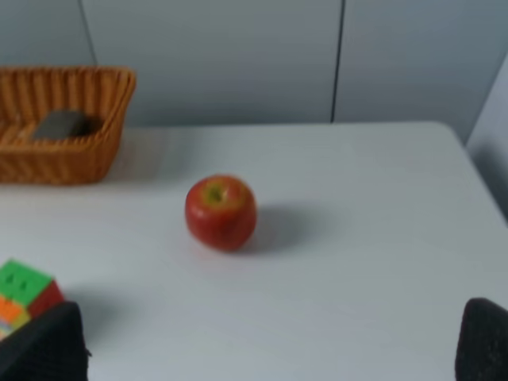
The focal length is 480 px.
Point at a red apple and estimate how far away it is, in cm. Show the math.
Position in the image: (220, 212)
Edges: (221, 175), (221, 250)
Size in pixels = 250 − 175 = 75 px
True size ≈ 8.0 cm
Distance = focal length × true size ÷ size in pixels = 480 × 8.0 ÷ 75 = 51.2 cm
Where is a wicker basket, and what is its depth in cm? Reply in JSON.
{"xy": [60, 123], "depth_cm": 66.2}
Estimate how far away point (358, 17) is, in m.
0.686
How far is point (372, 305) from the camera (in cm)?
48.0
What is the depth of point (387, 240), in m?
0.545
